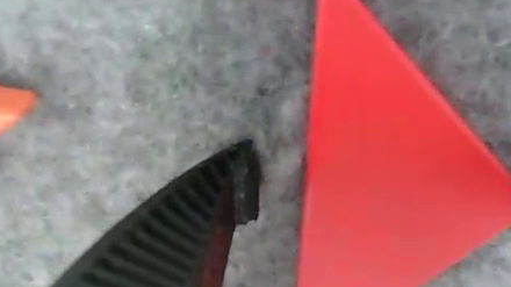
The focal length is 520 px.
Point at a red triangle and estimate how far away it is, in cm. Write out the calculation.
Location: (405, 192)
Edges: (307, 155), (504, 169)
Apparent span = √((504 − 307)² + (169 − 155)²) = 197 px
True span ≈ 4.1 cm
Depth = focal length × true span / apparent span = 520 × 4.1 / 197 = 10.8 cm
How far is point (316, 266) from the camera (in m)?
0.119
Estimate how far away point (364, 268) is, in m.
0.118
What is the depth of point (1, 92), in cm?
10.7
